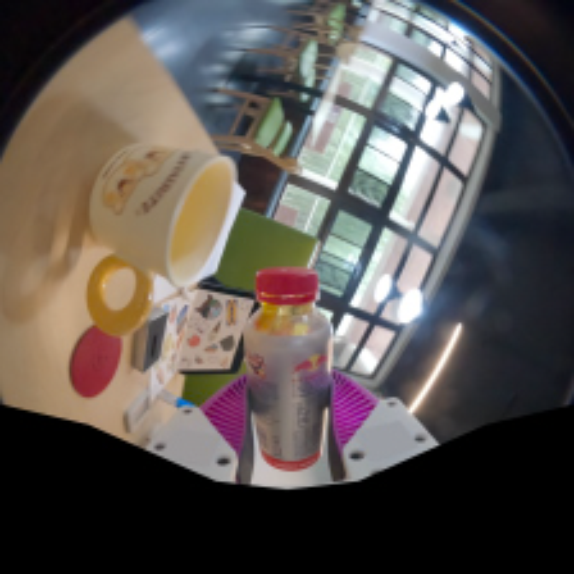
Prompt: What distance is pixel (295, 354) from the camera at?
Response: 0.3 feet

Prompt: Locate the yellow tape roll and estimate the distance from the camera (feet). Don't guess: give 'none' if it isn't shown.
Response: (114, 290), 0.6 feet

